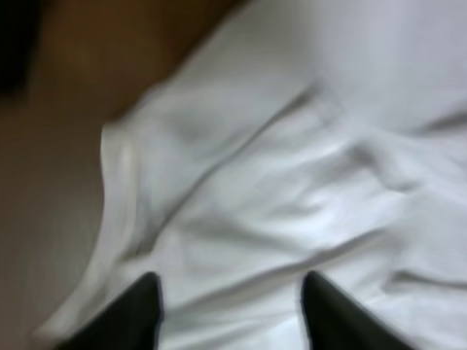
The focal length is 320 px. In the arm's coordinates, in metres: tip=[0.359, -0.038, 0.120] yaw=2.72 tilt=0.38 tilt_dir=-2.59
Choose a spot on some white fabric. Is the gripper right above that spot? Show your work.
White fabric: pixel (298, 163)
Where the gripper would land: (190, 198)
Offset right in the image ≈ 0.078 m
Offset up in the image ≈ 0.023 m
Image right, in the arm's axes = (cos(yaw), sin(yaw)) = (cos(2.72), sin(2.72)) = (-0.912, 0.409)
Image up, in the arm's axes = (-sin(yaw), cos(yaw)) = (-0.409, -0.912)
Move = offset right * image right + offset up * image up = 0.078 * (-0.912, 0.409) + 0.023 * (-0.409, -0.912) = (-0.081, 0.011) m
New position = tip + move = (0.359, -0.038) + (-0.081, 0.011) = (0.278, -0.027) m
Distance to move = sqrt((-0.081)^2 + 0.011^2) = 0.082 m
Lined up (within 0.02 m)? 0.082 >= 0.02, so no
